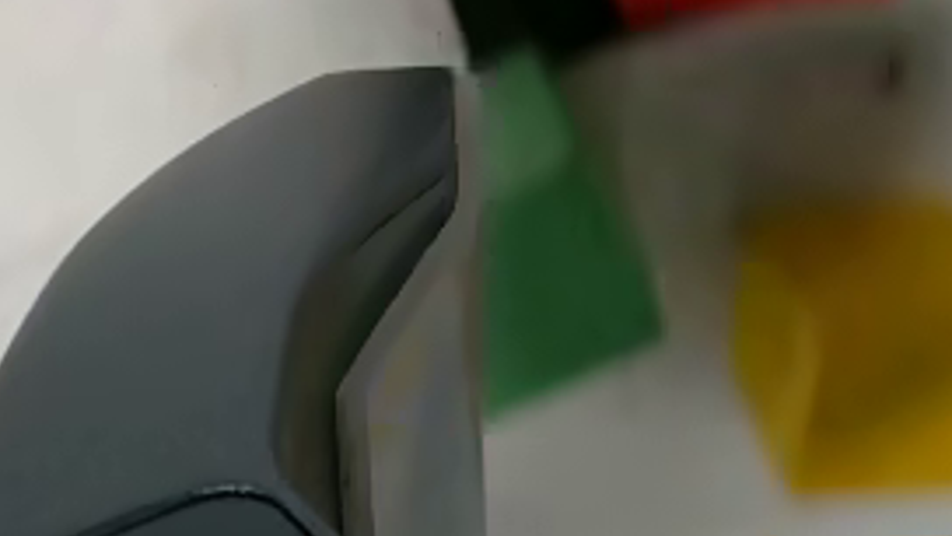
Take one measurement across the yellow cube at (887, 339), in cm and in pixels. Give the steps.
True span ≈ 5.4 cm
Endpoints: (887, 201), (887, 488)
Span in the image = 488 - 201 = 287 px
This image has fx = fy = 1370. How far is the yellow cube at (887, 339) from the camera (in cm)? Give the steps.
Distance = focal length · true span / span in the image = 1370 · 5.4 / 287 = 25.8 cm
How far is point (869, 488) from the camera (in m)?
0.251
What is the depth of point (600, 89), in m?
0.240
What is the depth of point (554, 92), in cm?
23.7
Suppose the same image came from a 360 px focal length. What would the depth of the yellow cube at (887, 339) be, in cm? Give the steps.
Distance = focal length · true span / span in the image = 360 · 5.4 / 287 = 6.8 cm
